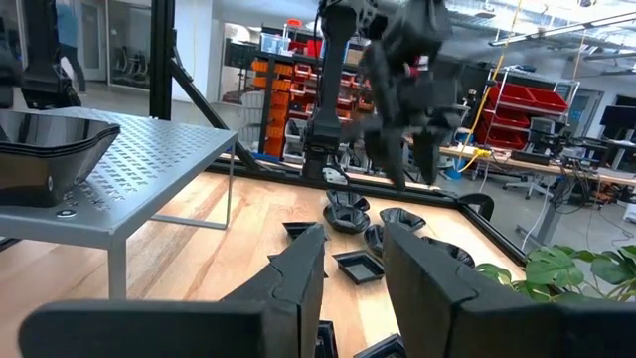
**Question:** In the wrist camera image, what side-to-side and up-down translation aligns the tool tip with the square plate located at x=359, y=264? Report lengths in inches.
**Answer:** 1.8 in right, 8.7 in down.

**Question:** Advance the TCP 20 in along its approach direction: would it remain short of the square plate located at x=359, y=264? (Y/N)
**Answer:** N.

